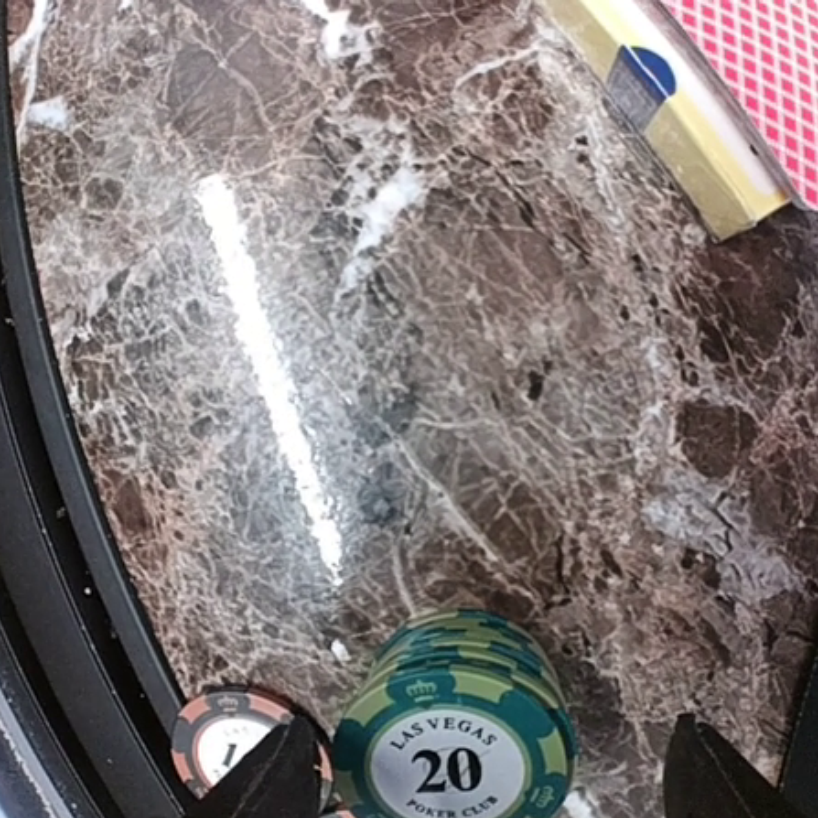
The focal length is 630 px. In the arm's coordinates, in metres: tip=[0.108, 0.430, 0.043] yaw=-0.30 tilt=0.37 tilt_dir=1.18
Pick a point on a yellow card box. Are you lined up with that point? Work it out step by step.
Yellow card box: at (690, 110)
Where the gripper would land: (492, 758)
Offset right in the image: about 0.036 m
Offset up in the image: about 0.108 m
Image right, in the arm's axes = (cos(yaw), sin(yaw)) = (cos(-0.30), sin(-0.30)) = (0.955, -0.296)
Image up, in the arm's axes = (-sin(yaw), cos(yaw)) = (0.296, 0.955)
Move = offset right * image right + offset up * image up = 0.036 * (0.955, -0.296) + 0.108 * (0.296, 0.955) = (0.066, 0.092) m
New position = tip + move = (0.108, 0.430) + (0.066, 0.092) = (0.174, 0.522) m
Distance to move = sqrt(0.066^2 + 0.092^2) = 0.113 m
Lined up (within 0.02 m)? 0.113 >= 0.02, so no
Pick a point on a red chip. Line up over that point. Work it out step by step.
Red chip: at (224, 732)
Where the gripper would land: (492, 758)
Offset right in the image: about -0.059 m
Offset up in the image: about -0.014 m, ignoring height (the point only appears above the landing spot because of the viewpoint)
Image right, in the arm's axes = (cos(yaw), sin(yaw)) = (cos(-0.30), sin(-0.30)) = (0.955, -0.296)
Image up, in the arm's axes = (-sin(yaw), cos(yaw)) = (0.296, 0.955)
Move = offset right * image right + offset up * image up = -0.059 * (0.955, -0.296) + (-0.014) * (0.296, 0.955) = (-0.060, 0.004) m
New position = tip + move = (0.108, 0.430) + (-0.060, 0.004) = (0.048, 0.434) m
Distance to move = sqrt((-0.060)^2 + 0.004^2) = 0.060 m
Lined up before the move (within 0.02 m)? 0.060 >= 0.02, so no
